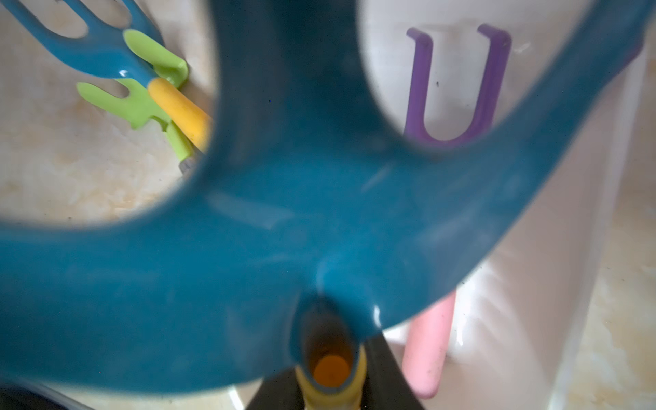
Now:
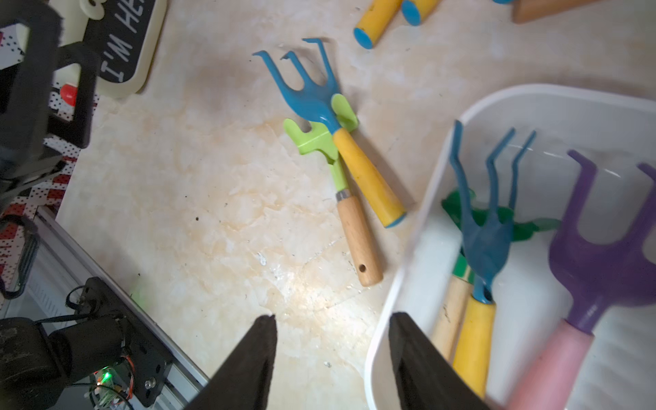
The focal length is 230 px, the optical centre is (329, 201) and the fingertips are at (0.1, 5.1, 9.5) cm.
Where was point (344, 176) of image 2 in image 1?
[183, 141]
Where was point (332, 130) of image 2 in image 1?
[144, 83]
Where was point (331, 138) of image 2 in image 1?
[149, 96]
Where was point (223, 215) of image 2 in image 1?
[71, 230]
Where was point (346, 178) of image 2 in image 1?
[185, 143]
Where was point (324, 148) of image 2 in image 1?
[157, 113]
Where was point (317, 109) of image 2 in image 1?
[115, 59]
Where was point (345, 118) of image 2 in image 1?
[167, 67]
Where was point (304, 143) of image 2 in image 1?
[133, 114]
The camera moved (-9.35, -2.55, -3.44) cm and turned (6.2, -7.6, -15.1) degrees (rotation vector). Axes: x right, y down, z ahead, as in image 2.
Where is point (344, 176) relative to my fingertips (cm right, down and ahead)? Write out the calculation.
Match in image 1: (183, 141)
Lens distortion: small
With the camera's turn undone = (183, 141) rotated by (-6.2, 7.6, 15.1) degrees = (241, 141)
Parallax in x = 241 - 344 = -103 px
Pixels from centre = 241 - 329 = -88 px
Depth = (focal length * move right - pixels from centre * move ahead) / parallax = (230 * (-9.35) - (-88) * (-3.44)) / (-103) = (-2150.5 - 302.72) / (-103) = -2453.22 / (-103) = 23.8 cm
Right of the camera = (x - centre x) * depth / focal length = (344 - 329) * 23.8 / 230 = 1.6 cm
Down from the camera = (y - centre y) * depth / focal length = (176 - 201) * 23.8 / 230 = -2.6 cm
Offset = (right, down, depth) - fingertips = (1.6, -2.6, 23.8) - (0.1, 5.1, 9.5) = (1.5, -7.7, 14.3) cm
Between the fingers? no
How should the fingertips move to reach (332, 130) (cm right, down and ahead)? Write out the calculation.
Match in image 1: (144, 83)
Lens distortion: small
With the camera's turn undone = (144, 83) rotated by (-6.2, 7.6, 15.1) degrees = (225, 86)
Parallax in x = 225 - 332 = -107 px
Pixels from centre = 225 - 329 = -104 px
Depth = (focal length * move right - pixels from centre * move ahead) / parallax = (230 * (-9.35) - (-104) * (-3.44)) / (-107) = (-2150.5 - 357.76) / (-107) = -2508.26 / (-107) = 23.4 cm
Right of the camera ≈ 0.3 cm
Down from the camera ≈ -6.8 cm
Offset = (right, down, depth) - fingertips = (0.3, -6.8, 23.4) - (0.1, 5.1, 9.5) = (0.2, -11.9, 13.9) cm
Between the fingers? no
